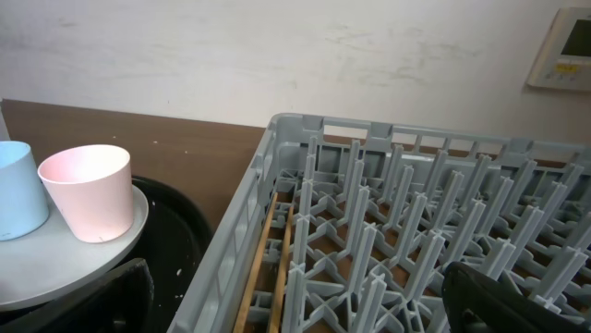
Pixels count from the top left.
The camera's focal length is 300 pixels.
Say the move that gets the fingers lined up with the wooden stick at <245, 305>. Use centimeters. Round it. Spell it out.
Four centimetres to the left, fourteen centimetres down
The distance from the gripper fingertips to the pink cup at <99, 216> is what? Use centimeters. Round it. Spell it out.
Twenty-seven centimetres
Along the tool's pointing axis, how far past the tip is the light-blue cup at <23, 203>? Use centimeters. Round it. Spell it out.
Nineteen centimetres
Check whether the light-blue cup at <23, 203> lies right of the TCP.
No
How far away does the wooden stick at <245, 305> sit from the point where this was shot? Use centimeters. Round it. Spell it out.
Twenty-five centimetres
